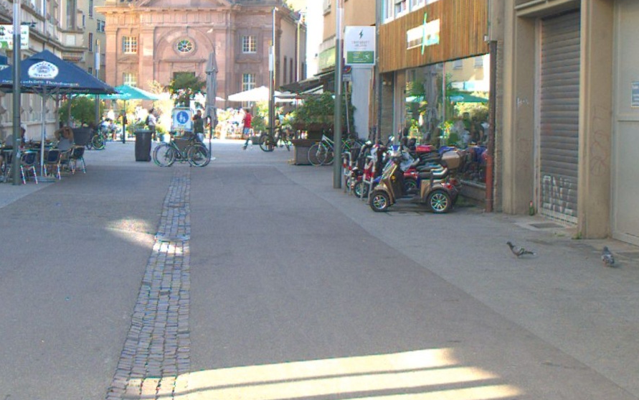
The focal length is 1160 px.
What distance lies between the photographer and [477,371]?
7558mm

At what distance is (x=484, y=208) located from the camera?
2024cm

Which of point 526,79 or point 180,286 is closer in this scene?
point 180,286

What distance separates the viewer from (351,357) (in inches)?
315

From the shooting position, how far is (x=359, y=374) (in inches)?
293

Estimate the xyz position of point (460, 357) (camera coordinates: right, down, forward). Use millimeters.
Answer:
(933, 1002, 7998)

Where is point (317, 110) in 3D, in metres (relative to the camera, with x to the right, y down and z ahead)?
(-0.07, -2.71, 37.09)

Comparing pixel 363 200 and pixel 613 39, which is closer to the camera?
pixel 613 39

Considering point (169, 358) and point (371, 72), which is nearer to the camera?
point (169, 358)

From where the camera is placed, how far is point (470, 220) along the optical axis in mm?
18472

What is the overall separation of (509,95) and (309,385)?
13.4 m

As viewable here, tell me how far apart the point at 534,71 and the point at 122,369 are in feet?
43.2

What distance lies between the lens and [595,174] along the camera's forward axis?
52.2 feet

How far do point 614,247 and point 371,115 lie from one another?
78.0 feet

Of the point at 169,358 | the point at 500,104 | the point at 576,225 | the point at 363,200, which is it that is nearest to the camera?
the point at 169,358

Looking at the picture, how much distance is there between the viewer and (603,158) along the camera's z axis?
15898mm

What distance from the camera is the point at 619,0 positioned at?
51.7ft

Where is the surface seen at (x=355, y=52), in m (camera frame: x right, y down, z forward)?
(0.96, -3.81, 31.42)

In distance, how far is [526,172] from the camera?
63.9 feet

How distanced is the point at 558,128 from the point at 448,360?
11524 mm

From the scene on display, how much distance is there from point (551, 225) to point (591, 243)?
2291 millimetres

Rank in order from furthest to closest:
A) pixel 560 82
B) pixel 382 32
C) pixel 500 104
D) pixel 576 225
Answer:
pixel 382 32
pixel 500 104
pixel 560 82
pixel 576 225

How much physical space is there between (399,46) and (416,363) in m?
21.4
